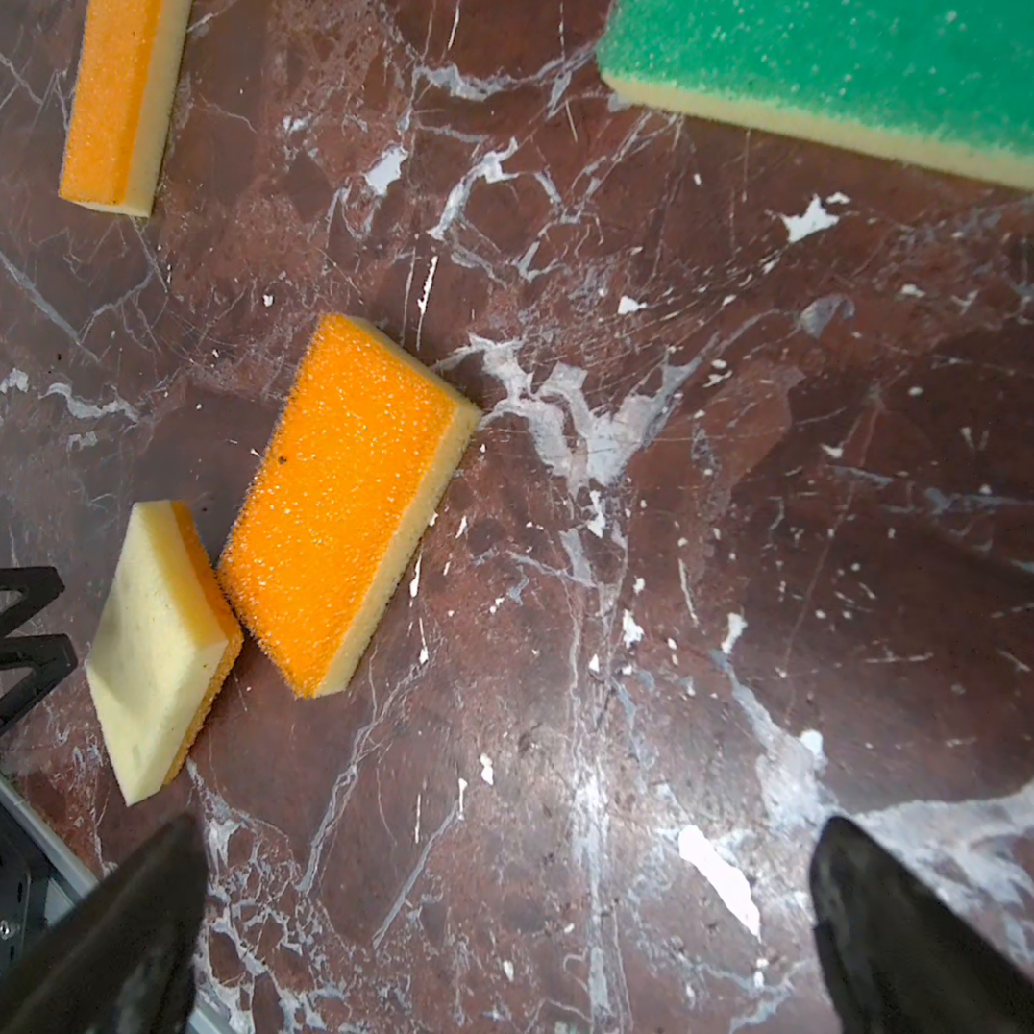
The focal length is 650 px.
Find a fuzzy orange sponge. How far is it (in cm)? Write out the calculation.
Position in the image: (374, 430)
Endpoints: (263, 648), (407, 354)
Size in the image = sqrt((407 - 263)^2 + (648 - 354)^2) = 327 px
Physical size: about 11.6 cm
Distance = focal length * physical size / size in the image = 650 * 11.6 / 327 = 23.1 cm
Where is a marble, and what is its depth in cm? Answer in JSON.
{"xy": [944, 506], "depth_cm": 14.6}
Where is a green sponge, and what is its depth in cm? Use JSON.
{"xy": [938, 30], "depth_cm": 13.4}
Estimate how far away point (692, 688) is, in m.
0.17
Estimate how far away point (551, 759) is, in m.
0.20
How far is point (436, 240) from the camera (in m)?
0.23
